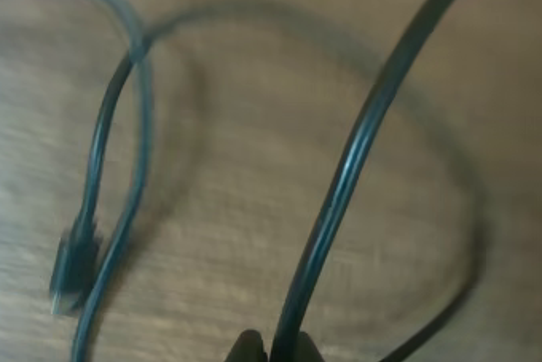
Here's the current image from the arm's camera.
Operator: Measure the width of the small plug at (75, 273) from the image. Use centimeters.
Robot: 1.1
Operator: How long is the small plug at (75, 273) in actual size (centimeters)?
Robot: 2.4
Operator: Camera distance of the small plug at (75, 273) (centimeters)?
Robot: 14.1
